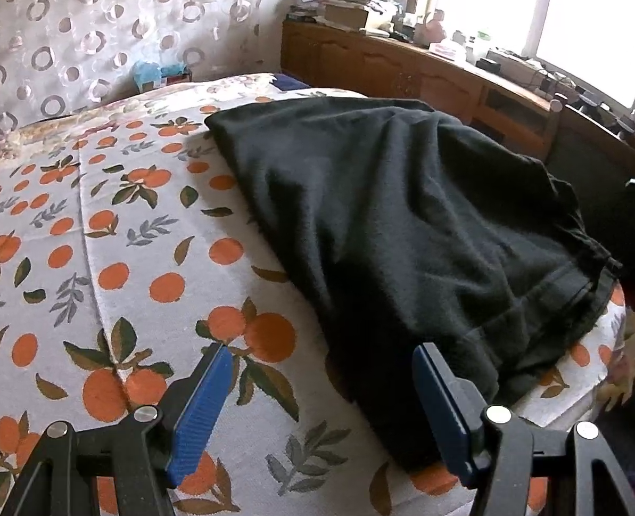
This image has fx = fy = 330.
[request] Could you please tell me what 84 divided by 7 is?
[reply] It is 12.
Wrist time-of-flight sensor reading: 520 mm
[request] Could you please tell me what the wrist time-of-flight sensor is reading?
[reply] The wrist time-of-flight sensor is reading 520 mm.
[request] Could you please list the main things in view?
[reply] Dark cloth, fruit-patterned bedding, wooden cabinet, cluttered items, patterned curtain or wall, window, gripper jaws.
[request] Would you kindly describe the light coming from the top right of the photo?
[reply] Bright, overexposed daylight from a window.
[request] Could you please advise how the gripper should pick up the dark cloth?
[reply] Pinch a loose edge and lift gently.
[request] What distance separates the black garment @ x=415, y=240 from the orange-print bedspread @ x=64, y=256? A rough figure will do.
[reply] 226 mm.
[request] Which of these is closer to the viewer: the black garment @ x=415, y=240 or the point at x=368, y=91?
[reply] The black garment @ x=415, y=240.
